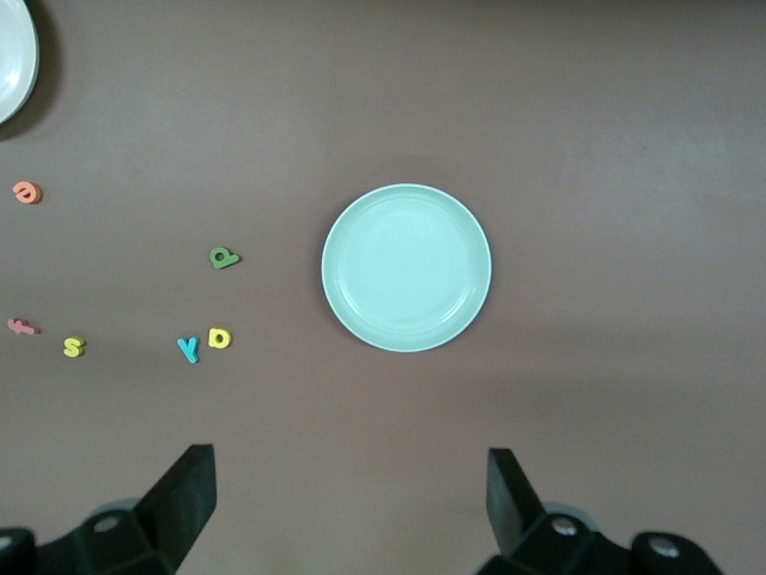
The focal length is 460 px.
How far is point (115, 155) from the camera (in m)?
0.547
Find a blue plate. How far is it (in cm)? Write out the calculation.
Location: (405, 258)
Edges: (347, 208), (465, 327)
Size in the image = sqrt((465 - 347)^2 + (327 - 208)^2) = 168 px
True size ≈ 19.8 cm
Distance = focal length * true size / size in the image = 460 * 19.8 / 168 = 54.2 cm
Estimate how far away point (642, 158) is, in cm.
54.0
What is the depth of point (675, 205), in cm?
54.9
